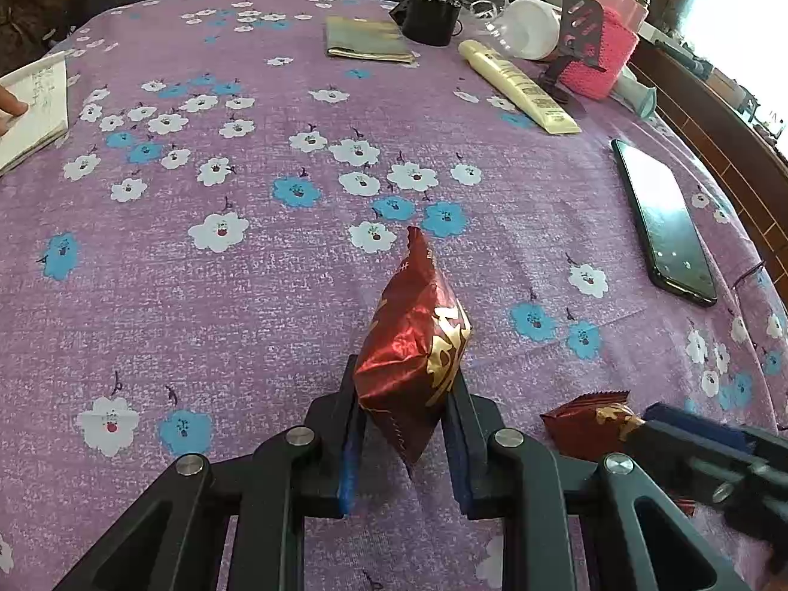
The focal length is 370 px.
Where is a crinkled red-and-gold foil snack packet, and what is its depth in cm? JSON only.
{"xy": [416, 353], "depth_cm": 9.0}
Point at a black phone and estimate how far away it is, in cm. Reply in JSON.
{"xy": [663, 222], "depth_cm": 22.6}
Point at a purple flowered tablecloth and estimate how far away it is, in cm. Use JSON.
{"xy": [197, 312], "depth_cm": 12.6}
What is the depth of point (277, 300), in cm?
13.8
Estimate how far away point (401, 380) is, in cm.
8.5
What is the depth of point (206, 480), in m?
0.06
